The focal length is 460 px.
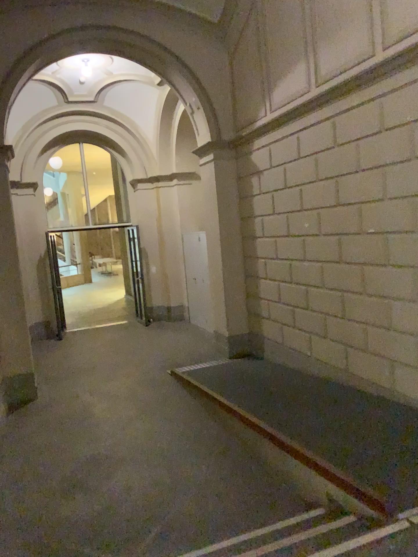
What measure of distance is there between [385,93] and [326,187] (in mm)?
1125

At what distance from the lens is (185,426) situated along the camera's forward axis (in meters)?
4.54

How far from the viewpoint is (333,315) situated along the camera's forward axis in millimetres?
4891

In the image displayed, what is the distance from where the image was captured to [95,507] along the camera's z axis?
3.34 m

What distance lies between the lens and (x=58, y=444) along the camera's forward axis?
14.4 feet

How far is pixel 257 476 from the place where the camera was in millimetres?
3568

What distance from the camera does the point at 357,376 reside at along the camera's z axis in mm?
4555

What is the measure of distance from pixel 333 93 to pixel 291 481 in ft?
11.2

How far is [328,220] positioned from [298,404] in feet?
6.10

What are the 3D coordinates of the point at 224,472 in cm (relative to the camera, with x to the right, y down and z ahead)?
(11, 155, 367)

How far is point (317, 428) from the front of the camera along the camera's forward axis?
3.64m

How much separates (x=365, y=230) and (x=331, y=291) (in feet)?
2.98

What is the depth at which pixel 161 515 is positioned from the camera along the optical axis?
3170 mm

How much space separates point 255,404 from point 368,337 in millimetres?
1253

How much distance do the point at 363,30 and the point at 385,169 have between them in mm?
1215

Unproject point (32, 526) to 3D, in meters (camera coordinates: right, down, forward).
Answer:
(-1.22, 1.72, 3.19)

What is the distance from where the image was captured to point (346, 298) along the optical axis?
4.61 metres

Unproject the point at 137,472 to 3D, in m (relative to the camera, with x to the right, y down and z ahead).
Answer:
(-0.59, 1.59, 3.77)

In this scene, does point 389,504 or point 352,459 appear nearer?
point 389,504
